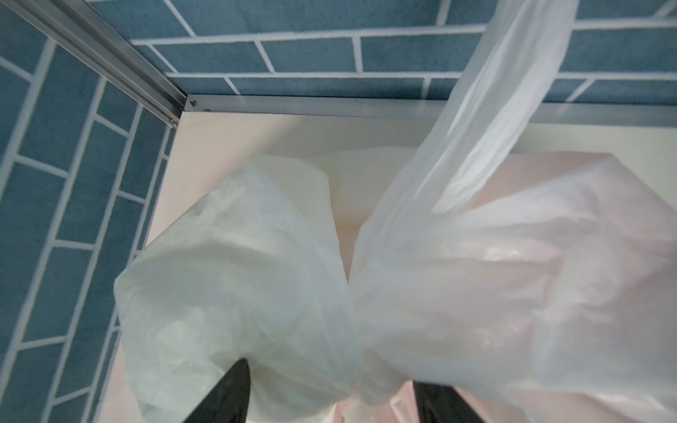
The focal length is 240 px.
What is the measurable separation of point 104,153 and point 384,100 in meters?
0.315

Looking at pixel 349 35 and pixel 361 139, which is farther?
pixel 361 139

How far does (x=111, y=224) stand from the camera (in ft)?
0.933

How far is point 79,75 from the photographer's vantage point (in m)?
0.238

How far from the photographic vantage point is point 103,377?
0.295 metres

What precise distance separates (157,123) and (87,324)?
24.4 centimetres

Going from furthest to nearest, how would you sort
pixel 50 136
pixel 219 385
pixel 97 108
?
pixel 97 108
pixel 50 136
pixel 219 385

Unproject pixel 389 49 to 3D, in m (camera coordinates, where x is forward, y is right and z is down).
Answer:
(0.199, 0.050, -0.142)

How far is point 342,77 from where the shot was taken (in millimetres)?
236

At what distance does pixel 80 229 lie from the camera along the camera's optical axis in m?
0.255

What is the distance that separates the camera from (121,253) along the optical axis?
0.299 m

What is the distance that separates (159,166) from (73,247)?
0.438ft

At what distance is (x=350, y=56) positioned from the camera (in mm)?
211

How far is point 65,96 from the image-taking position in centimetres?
23.0

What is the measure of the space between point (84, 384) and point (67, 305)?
0.098 metres

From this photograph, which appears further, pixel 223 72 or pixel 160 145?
pixel 160 145

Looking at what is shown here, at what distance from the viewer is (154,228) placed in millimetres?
263

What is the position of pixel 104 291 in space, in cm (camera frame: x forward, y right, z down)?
(28.5, -27.2, 6.8)

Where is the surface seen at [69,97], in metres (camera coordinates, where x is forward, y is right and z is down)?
(0.233, -0.256, -0.123)

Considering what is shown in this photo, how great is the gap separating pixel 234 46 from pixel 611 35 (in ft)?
0.952

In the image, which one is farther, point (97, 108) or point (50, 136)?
point (97, 108)

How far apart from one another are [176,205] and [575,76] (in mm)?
386

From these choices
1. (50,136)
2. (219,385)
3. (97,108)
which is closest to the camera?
(219,385)
